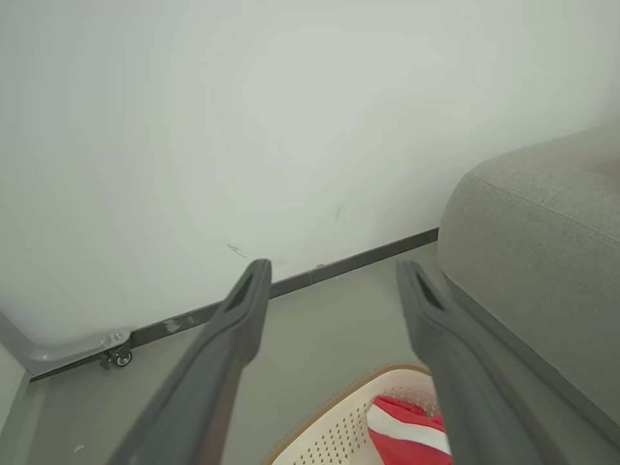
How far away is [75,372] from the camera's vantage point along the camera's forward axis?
0.791 m

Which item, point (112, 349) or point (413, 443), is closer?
point (413, 443)

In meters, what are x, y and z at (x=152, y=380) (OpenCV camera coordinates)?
(-0.342, 0.324, 0.727)

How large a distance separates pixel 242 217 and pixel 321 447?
48.5 centimetres

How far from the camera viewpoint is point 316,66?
63.3 cm

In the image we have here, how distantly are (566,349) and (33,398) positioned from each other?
105.4 centimetres

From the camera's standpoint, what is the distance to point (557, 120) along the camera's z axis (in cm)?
88.3

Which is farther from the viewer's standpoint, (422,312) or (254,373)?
(254,373)

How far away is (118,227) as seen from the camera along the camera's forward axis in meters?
0.684

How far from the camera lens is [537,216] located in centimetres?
44.5

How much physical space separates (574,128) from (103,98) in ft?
4.154

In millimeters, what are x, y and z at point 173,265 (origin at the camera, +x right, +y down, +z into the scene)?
(-311, 75, 763)

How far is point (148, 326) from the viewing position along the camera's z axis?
822 mm

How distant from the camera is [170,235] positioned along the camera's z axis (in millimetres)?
725

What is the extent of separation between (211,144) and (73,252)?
359 mm

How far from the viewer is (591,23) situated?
2.450 feet

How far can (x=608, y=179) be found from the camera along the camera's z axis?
41.5cm

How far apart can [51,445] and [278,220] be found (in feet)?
2.105

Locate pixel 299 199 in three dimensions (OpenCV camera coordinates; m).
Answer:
(-0.022, -0.079, 0.774)

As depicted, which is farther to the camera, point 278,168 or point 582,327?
point 278,168

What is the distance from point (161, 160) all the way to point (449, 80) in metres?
0.671

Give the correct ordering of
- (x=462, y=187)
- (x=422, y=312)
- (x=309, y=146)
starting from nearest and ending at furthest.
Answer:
(x=422, y=312), (x=462, y=187), (x=309, y=146)

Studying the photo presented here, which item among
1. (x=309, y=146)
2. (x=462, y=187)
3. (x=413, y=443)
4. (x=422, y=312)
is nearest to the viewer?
(x=422, y=312)
